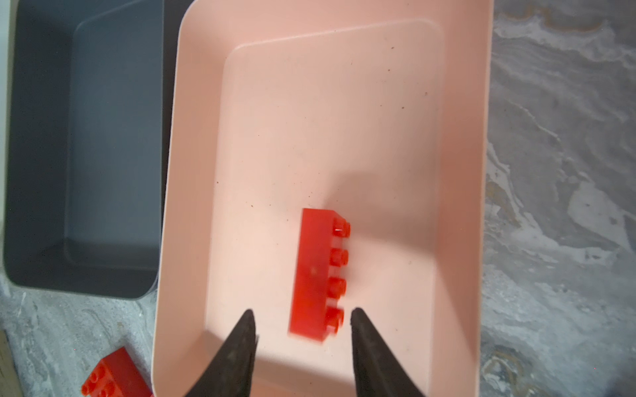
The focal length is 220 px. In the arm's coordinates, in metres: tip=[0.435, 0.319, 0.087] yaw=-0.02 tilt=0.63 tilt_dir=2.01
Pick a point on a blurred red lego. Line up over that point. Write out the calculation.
Blurred red lego: at (316, 274)
Where the gripper would land: (313, 301)
Gap right in the image ≈ 0.002 m
Gap up in the image ≈ 0.012 m
Image right, in the arm's axes = (cos(yaw), sin(yaw)) = (cos(-0.02), sin(-0.02)) = (1.000, -0.020)
Image up, in the arm's axes = (-sin(yaw), cos(yaw)) = (0.020, 1.000)
Move = gap right × image right + gap up × image up = 0.002 × (1.000, -0.020) + 0.012 × (0.020, 1.000) = (0.002, 0.012) m
New position = tip + move = (0.435, 0.319) + (0.002, 0.012) = (0.437, 0.331) m
Distance to move = √(0.002² + 0.012²) = 0.012 m
Lined up before moving (within 0.02 m)? 0.012 < 0.02, so yes
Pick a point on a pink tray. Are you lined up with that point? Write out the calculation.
Pink tray: at (309, 120)
Where the gripper would land: (313, 301)
Gap right in the image ≈ -0.012 m
Gap up in the image ≈ 0.108 m
Image right, in the arm's axes = (cos(yaw), sin(yaw)) = (cos(-0.02), sin(-0.02)) = (1.000, -0.020)
Image up, in the arm's axes = (-sin(yaw), cos(yaw)) = (0.020, 1.000)
Move = gap right × image right + gap up × image up = -0.012 × (1.000, -0.020) + 0.108 × (0.020, 1.000) = (-0.010, 0.108) m
New position = tip + move = (0.435, 0.319) + (-0.010, 0.108) = (0.425, 0.427) m
Distance to move = √((-0.010)² + 0.108²) = 0.108 m
Lined up (within 0.02 m)? 0.108 ≥ 0.02, so no
